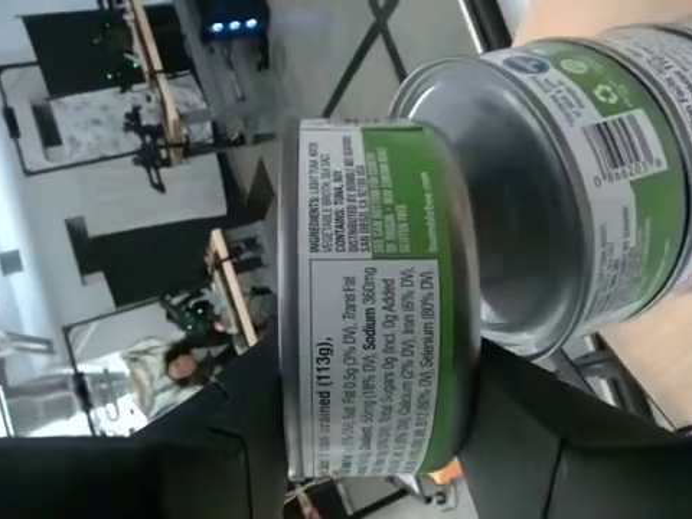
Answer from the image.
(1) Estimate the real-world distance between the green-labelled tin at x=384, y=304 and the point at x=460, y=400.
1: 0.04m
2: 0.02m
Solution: 2
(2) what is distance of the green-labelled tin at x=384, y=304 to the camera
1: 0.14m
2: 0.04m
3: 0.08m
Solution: 3
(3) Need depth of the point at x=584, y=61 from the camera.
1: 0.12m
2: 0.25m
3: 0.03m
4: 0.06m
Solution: 1
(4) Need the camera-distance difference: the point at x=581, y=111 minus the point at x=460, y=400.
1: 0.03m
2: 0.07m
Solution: 1
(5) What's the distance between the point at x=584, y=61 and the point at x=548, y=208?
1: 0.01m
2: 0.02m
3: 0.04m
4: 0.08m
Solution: 3
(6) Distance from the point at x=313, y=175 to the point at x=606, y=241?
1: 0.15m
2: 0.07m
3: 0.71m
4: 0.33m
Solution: 2
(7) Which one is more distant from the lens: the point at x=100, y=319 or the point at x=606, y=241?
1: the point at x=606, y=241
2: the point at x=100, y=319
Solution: 2
